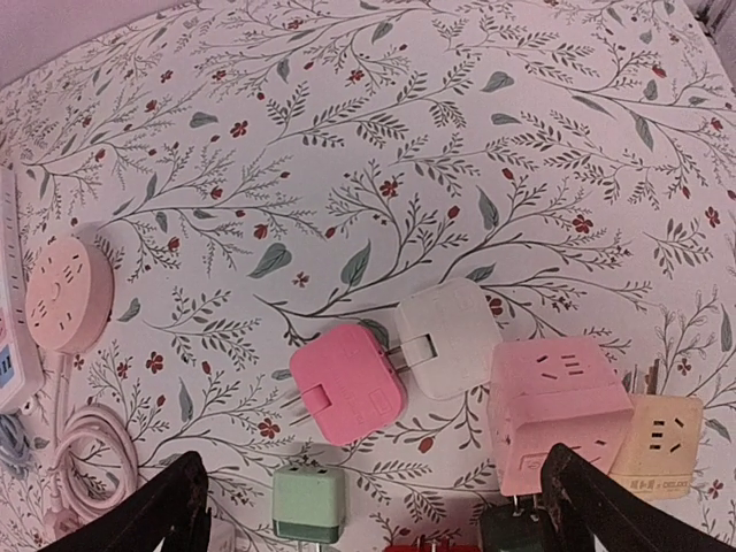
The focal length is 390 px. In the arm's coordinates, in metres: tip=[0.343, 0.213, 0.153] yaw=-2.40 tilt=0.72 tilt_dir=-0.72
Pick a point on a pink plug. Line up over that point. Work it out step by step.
Pink plug: at (558, 391)
Spot straight below the gripper: (397, 423)
Gap right in the picture ~ 0.076 m
Gap up in the picture ~ 0.017 m
Picture right, in the arm's axes = (cos(yaw), sin(yaw)) = (cos(-2.40), sin(-2.40)) = (-0.737, -0.675)
Picture up, in the arm's axes = (-sin(yaw), cos(yaw)) = (0.675, -0.737)
Move = gap right * picture right + gap up * picture up = 0.076 * (-0.737, -0.675) + 0.017 * (0.675, -0.737) = (-0.045, -0.064) m
New position = tip + move = (0.343, 0.213) + (-0.045, -0.064) = (0.298, 0.149) m
Length of the move = sqrt((-0.045)**2 + (-0.064)**2) = 0.078 m
Lined up before the move (within 0.02 m)? 0.078 >= 0.02, so no
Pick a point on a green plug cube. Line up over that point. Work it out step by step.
Green plug cube: at (307, 493)
Spot straight below the gripper: (397, 423)
Gap right in the picture ~ -0.052 m
Gap up in the picture ~ -0.041 m
Picture right, in the arm's axes = (cos(yaw), sin(yaw)) = (cos(-2.40), sin(-2.40)) = (-0.737, -0.675)
Picture up, in the arm's axes = (-sin(yaw), cos(yaw)) = (0.675, -0.737)
Move = gap right * picture right + gap up * picture up = -0.052 * (-0.737, -0.675) + (-0.041) * (0.675, -0.737) = (0.011, 0.065) m
New position = tip + move = (0.343, 0.213) + (0.011, 0.065) = (0.354, 0.278) m
Length of the move = sqrt(0.011**2 + 0.065**2) = 0.066 m
Lined up before the move (within 0.02 m)? 0.066 >= 0.02, so no
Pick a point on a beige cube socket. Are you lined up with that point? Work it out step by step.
Beige cube socket: at (658, 454)
Spot straight below the gripper: (397, 423)
Gap right in the picture ~ 0.139 m
Gap up in the picture ~ -0.027 m
Picture right, in the arm's axes = (cos(yaw), sin(yaw)) = (cos(-2.40), sin(-2.40)) = (-0.737, -0.675)
Picture up, in the arm's axes = (-sin(yaw), cos(yaw)) = (0.675, -0.737)
Move = gap right * picture right + gap up * picture up = 0.139 * (-0.737, -0.675) + (-0.027) * (0.675, -0.737) = (-0.121, -0.074) m
New position = tip + move = (0.343, 0.213) + (-0.121, -0.074) = (0.222, 0.139) m
Length of the move = sqrt((-0.121)**2 + (-0.074)**2) = 0.142 m
Lined up (within 0.02 m)? 0.142 >= 0.02, so no
